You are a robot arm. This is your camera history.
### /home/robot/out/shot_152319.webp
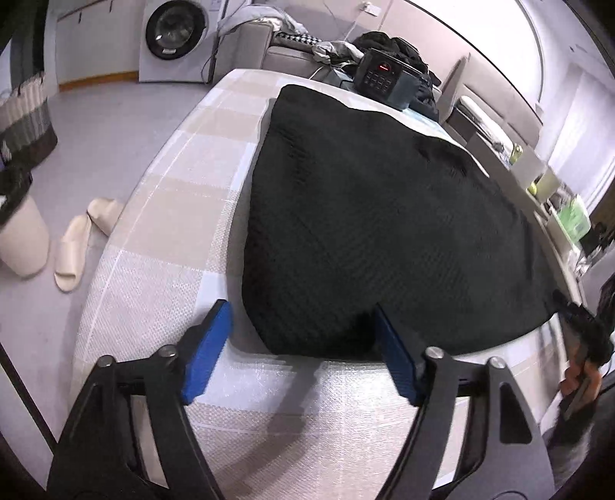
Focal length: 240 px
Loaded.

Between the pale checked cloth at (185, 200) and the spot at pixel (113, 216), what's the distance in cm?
62.5

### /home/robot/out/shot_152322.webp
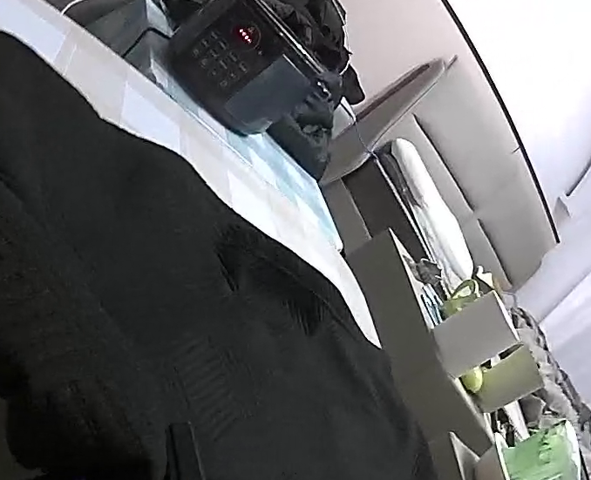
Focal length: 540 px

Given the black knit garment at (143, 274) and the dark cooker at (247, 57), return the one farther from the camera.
dark cooker

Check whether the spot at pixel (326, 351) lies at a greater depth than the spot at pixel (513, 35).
No.

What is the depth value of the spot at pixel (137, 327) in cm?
28.9

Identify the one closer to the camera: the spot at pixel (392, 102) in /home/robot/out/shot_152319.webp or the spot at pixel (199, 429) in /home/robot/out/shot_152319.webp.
spot at pixel (199, 429) in /home/robot/out/shot_152319.webp

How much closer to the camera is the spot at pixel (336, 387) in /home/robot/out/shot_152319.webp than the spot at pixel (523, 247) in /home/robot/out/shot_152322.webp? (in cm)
382.6

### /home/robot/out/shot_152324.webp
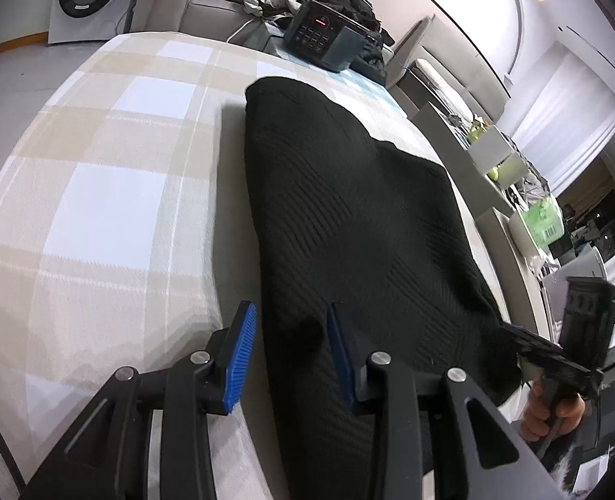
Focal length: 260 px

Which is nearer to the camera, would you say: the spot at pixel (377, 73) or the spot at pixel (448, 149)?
spot at pixel (448, 149)

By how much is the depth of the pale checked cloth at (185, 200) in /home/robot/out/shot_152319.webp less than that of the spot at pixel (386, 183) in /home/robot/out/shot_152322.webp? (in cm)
253.8

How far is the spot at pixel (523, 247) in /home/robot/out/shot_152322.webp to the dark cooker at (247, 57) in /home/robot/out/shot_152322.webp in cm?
353.9

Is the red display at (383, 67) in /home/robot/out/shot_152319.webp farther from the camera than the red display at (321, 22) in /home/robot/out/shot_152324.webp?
Yes.

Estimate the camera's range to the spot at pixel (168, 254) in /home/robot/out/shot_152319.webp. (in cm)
13.7

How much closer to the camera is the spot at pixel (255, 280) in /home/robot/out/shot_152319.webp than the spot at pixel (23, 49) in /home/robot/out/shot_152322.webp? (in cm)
20.8

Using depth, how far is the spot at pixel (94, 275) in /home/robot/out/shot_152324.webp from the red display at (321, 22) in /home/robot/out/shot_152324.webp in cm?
92.8

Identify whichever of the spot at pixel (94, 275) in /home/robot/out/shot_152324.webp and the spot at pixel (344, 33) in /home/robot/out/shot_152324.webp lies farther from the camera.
spot at pixel (344, 33) in /home/robot/out/shot_152324.webp

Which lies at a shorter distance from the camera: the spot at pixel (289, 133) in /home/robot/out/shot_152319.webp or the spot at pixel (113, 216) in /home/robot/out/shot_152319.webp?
spot at pixel (289, 133) in /home/robot/out/shot_152319.webp

